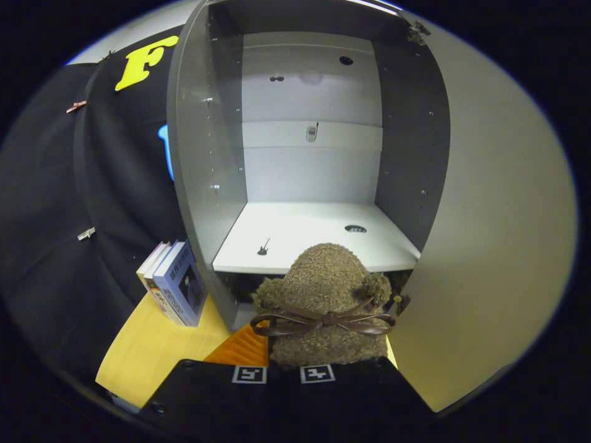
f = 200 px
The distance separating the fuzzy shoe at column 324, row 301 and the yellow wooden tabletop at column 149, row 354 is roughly 22.3 inches.
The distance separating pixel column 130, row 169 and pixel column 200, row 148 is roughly 23.0 inches.
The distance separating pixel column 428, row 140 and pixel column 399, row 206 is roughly 7.0 inches.
